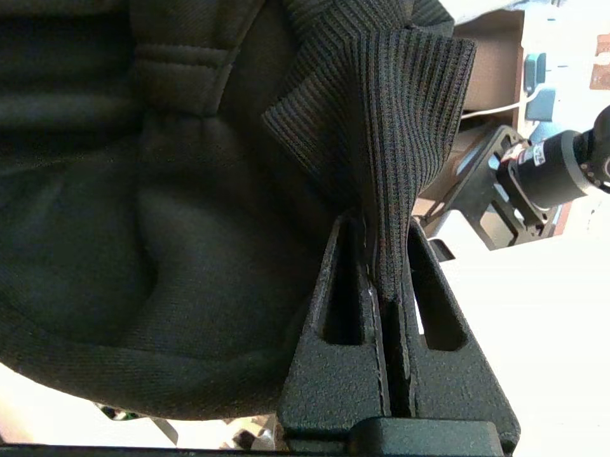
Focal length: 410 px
**Question:** Could you figure out which of the spot at column 6, row 398 and the spot at column 466, row 205 is farther away?
**Answer:** spot at column 6, row 398

**Question:** Not the pixel distance, the real one: how far is the spot at column 500, row 188 from the spot at column 6, row 398? Measure in meters. Just the number.
**Answer:** 0.692

**Question:** I'm trying to figure out if the spot at column 480, row 108 or the spot at column 517, row 216 is closer to the camera. Which?
**Answer:** spot at column 517, row 216

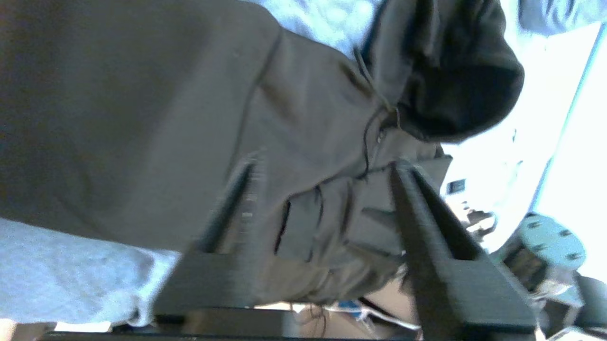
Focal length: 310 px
**Question:** Could you figure out which of the spot at column 54, row 153 and the spot at column 143, row 266 is farther away?
**Answer:** spot at column 143, row 266

**Question:** Not the pixel distance, the real one: how far is the spot at column 51, row 221 from the spot at column 366, row 288? Measure in meters. Just the number.
**Answer:** 0.507

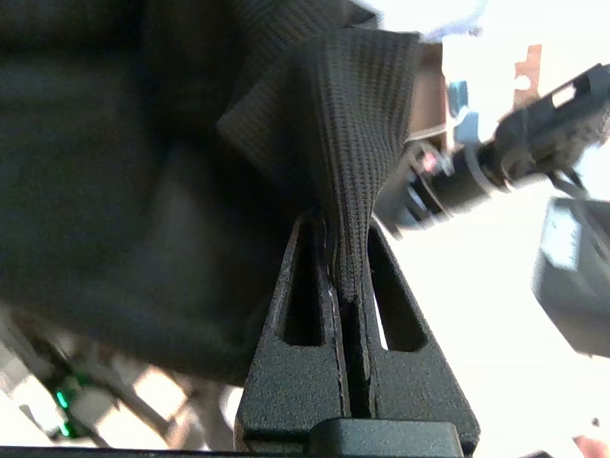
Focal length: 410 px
**Question:** Could you figure out which of the spot at column 515, row 23 and the spot at column 82, row 436 is farther away?
**Answer:** spot at column 515, row 23

**Question:** Not the pixel distance, the real one: how far is the spot at column 513, row 184 from the spot at column 608, row 107? Measure in meters. Just the number.
**Answer:** 0.120

